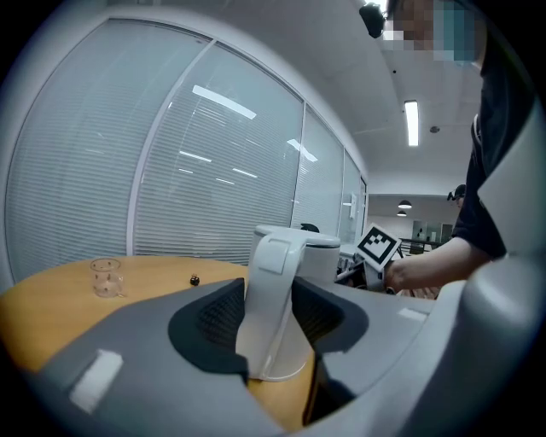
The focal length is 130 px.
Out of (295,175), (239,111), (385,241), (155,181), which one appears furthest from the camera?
(295,175)

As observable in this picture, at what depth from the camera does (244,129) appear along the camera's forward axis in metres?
0.77

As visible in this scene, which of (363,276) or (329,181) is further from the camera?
(329,181)

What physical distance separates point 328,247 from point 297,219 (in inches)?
40.91

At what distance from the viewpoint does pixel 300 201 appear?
1186 mm

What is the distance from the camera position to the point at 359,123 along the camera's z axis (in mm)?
2262

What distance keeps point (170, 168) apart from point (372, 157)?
185.99 inches

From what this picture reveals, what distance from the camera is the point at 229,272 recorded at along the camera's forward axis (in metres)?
0.54

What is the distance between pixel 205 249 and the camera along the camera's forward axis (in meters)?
0.69

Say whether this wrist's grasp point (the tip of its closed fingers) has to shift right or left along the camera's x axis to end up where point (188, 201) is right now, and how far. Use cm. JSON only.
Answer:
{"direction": "left", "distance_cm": 45.1}

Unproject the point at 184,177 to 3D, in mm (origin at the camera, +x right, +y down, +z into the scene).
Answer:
(-460, -208, 588)

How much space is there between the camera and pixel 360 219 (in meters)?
2.89

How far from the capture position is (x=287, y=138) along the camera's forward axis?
1033mm

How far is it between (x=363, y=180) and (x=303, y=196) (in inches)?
109.55

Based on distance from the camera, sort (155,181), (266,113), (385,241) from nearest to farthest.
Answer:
1. (385,241)
2. (155,181)
3. (266,113)

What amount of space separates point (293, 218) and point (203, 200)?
0.75m

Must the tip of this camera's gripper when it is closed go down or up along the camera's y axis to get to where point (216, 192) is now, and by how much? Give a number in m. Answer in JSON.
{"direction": "up", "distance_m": 0.199}

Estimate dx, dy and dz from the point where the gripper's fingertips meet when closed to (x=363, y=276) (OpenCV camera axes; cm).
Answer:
(15.1, 5.0, 7.7)

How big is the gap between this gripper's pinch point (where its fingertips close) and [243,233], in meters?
0.76

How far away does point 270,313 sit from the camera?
10.0 centimetres

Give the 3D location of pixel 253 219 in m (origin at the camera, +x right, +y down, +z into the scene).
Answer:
(-0.128, 0.017, 0.887)

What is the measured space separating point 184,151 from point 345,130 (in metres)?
2.72

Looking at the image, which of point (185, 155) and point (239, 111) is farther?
point (239, 111)

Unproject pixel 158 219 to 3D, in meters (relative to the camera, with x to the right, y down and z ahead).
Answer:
(-0.569, 0.012, 0.520)

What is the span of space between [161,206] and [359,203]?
3.40 m

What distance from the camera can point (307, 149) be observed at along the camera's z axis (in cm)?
121.4

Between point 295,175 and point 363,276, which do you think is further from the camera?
point 295,175
